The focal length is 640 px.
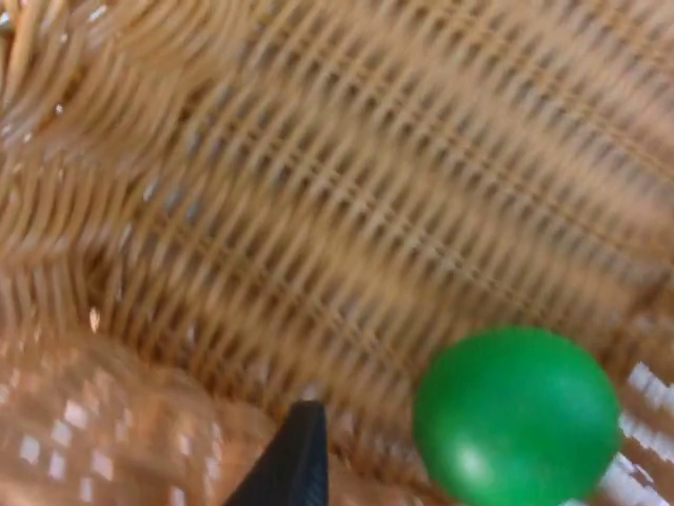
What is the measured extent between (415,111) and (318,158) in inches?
1.09

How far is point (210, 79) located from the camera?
0.523 ft

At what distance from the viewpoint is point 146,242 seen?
0.535 feet

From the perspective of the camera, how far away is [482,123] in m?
0.167

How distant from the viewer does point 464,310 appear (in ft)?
0.565

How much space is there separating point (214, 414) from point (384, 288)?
0.175ft

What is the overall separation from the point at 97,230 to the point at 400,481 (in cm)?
10.1

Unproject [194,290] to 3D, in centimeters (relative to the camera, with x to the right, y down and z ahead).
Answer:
(-3.7, 0.7, 16.5)

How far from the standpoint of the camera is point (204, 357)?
16.6 centimetres

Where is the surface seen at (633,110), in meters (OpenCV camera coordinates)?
(0.077, -0.041, 0.171)

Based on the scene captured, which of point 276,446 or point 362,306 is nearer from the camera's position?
point 276,446

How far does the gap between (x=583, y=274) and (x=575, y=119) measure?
0.134 ft

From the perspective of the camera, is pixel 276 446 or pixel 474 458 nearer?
pixel 276 446

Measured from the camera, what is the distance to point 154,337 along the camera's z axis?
0.539 ft

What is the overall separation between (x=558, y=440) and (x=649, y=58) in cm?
10.2

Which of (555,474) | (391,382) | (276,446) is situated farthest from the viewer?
(391,382)

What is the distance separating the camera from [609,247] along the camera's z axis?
0.174 meters

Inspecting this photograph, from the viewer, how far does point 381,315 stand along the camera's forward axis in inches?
6.69

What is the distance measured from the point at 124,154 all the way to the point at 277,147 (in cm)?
3.7

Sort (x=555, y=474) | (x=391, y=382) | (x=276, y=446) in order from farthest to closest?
(x=391, y=382), (x=555, y=474), (x=276, y=446)

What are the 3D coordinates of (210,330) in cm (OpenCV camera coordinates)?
(-3.4, 1.7, 16.6)

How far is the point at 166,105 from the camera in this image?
15.5 cm

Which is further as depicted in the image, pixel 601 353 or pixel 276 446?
pixel 601 353
